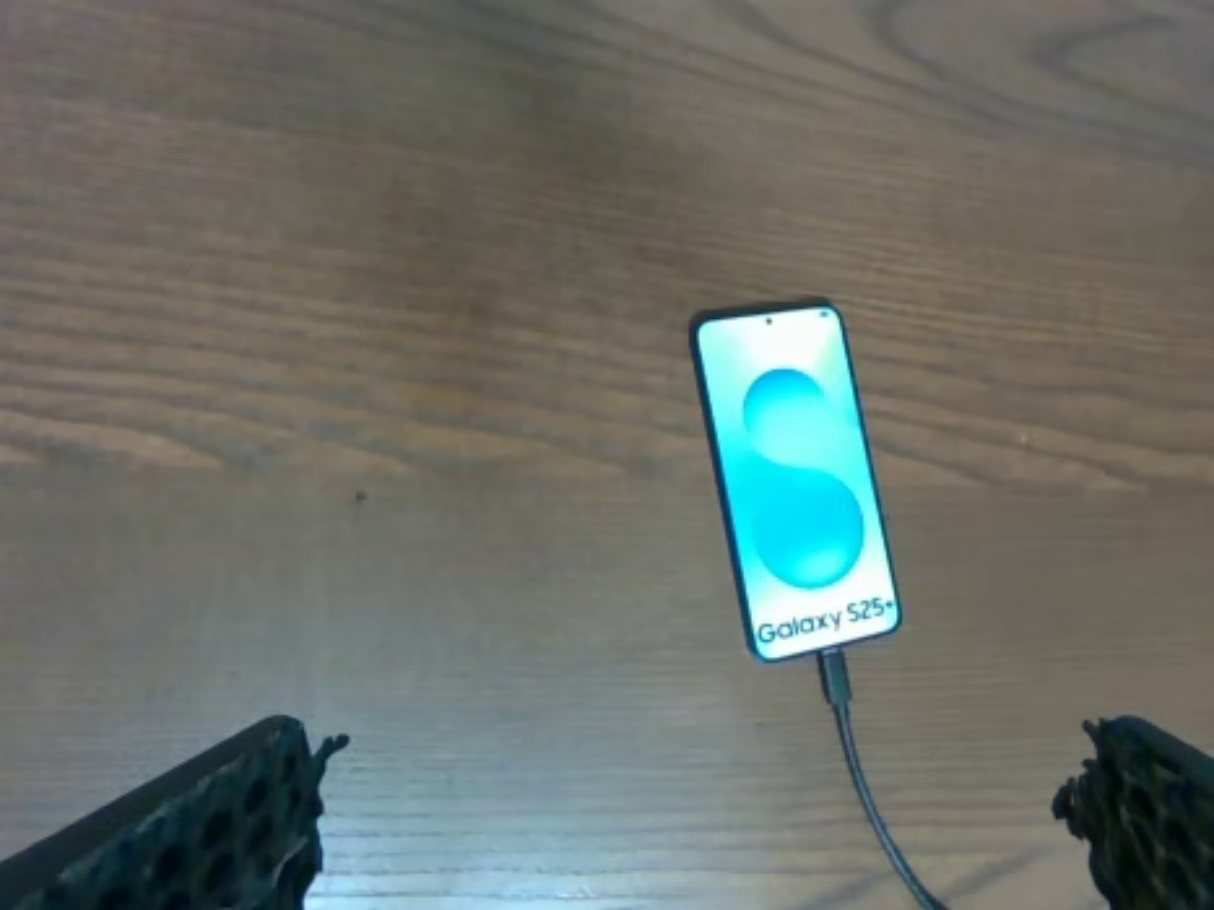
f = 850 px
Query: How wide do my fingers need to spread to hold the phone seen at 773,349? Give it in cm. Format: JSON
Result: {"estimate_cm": 8}
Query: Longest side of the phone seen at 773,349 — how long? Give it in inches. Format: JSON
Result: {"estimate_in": 6}
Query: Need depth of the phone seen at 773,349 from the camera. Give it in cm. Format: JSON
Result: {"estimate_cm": 39}
